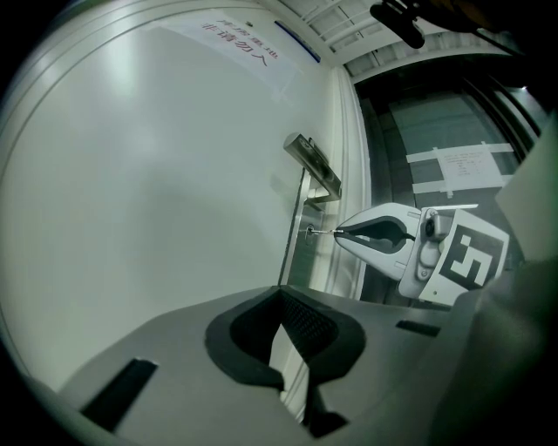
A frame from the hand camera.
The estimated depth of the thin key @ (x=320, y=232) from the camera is 233 mm.
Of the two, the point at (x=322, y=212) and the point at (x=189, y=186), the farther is the point at (x=322, y=212).
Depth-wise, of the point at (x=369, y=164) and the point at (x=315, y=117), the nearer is the point at (x=315, y=117).
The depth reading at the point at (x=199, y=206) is 127 mm.
